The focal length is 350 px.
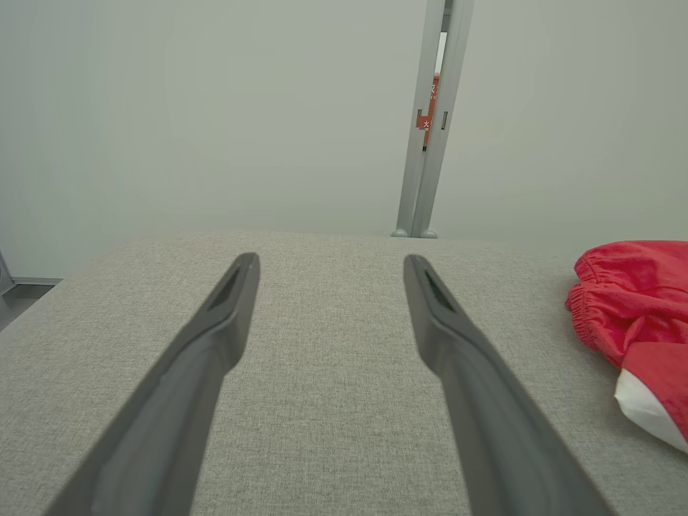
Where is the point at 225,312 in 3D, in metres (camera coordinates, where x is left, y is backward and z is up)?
(0.028, -0.080, -0.013)

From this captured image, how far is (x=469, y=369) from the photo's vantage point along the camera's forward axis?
71 mm

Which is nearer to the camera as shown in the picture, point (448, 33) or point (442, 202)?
point (448, 33)

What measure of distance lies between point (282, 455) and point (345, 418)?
45mm

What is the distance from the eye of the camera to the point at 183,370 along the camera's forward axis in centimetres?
6.6

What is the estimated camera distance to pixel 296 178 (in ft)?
2.408

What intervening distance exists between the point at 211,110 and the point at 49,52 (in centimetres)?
31.5

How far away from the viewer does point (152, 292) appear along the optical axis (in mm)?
336

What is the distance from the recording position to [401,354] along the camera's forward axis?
0.280 m

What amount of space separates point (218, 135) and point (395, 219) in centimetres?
41.5

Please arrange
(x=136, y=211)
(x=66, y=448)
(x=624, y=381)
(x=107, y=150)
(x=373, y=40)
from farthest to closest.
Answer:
1. (x=136, y=211)
2. (x=107, y=150)
3. (x=373, y=40)
4. (x=624, y=381)
5. (x=66, y=448)

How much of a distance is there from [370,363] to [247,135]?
570mm

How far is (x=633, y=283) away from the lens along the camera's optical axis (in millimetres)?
310

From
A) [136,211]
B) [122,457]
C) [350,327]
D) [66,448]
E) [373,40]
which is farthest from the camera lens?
[136,211]

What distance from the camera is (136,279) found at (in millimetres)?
355

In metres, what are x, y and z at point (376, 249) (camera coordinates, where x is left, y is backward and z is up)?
(-0.040, -0.438, 0.011)

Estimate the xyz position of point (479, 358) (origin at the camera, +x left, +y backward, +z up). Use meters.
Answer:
(-0.027, -0.072, -0.020)

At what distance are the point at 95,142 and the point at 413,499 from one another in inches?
32.07

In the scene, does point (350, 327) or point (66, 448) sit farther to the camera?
point (350, 327)

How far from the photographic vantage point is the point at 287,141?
695 millimetres

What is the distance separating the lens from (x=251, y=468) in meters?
0.200

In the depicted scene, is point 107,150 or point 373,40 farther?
point 107,150

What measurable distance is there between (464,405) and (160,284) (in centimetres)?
34.9
